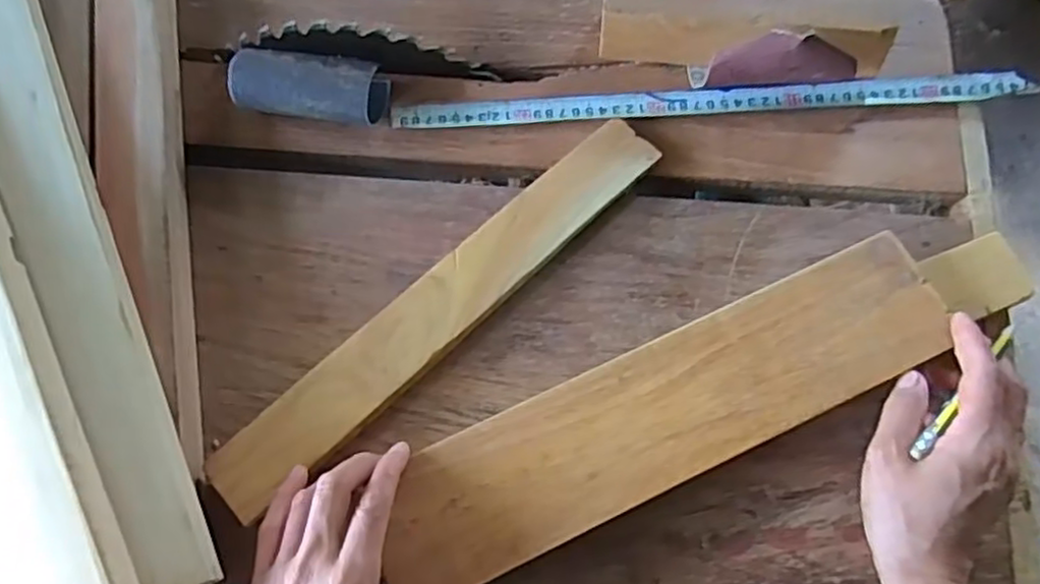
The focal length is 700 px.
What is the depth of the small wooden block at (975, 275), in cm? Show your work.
Edge pixels: (938, 295), (1020, 261)
True span ~ 5.6 cm
Apparent span = sqrt((1020 - 938)**2 + (295 - 261)**2) = 89 px
Depth = focal length * true span / apparent span = 700 * 5.6 / 89 = 44.0 cm
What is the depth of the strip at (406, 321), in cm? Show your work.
Edge pixels: (223, 498), (643, 138)
True span ~ 36.9 cm
Apparent span = sqrt((643 - 223)**2 + (498 - 138)**2) = 553 px
Depth = focal length * true span / apparent span = 700 * 36.9 / 553 = 46.7 cm
